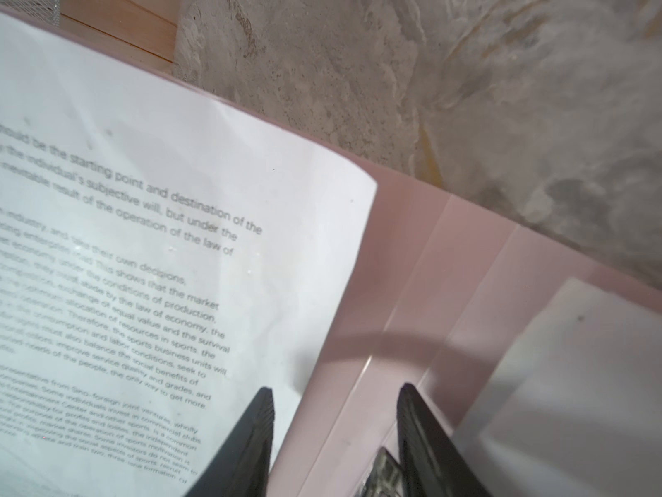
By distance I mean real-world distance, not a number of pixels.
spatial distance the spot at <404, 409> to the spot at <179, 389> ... 0.086 metres
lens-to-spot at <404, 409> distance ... 0.086 metres
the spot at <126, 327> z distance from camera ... 0.100 metres
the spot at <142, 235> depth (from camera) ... 0.091 metres
